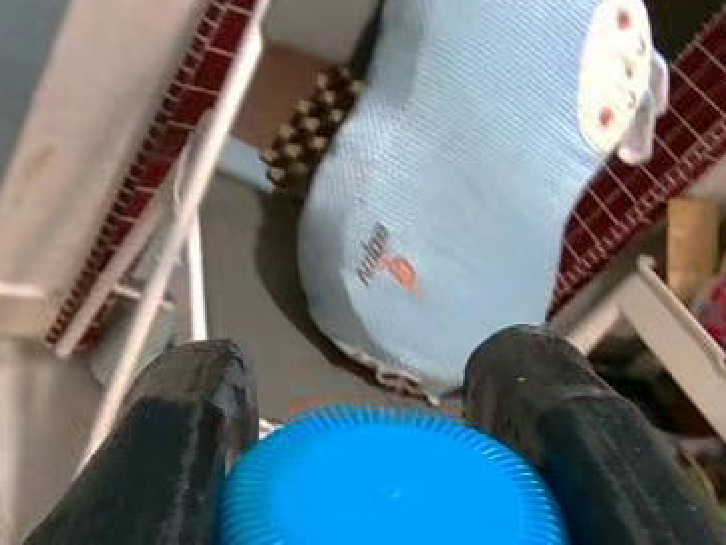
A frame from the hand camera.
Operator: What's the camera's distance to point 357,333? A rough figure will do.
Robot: 74 cm
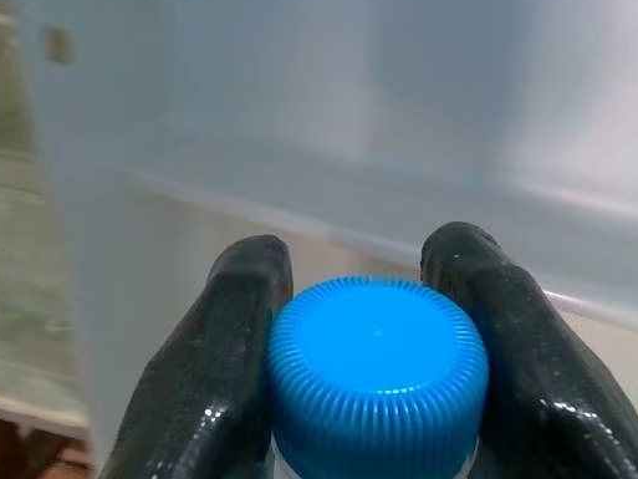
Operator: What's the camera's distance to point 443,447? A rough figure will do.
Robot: 6 cm
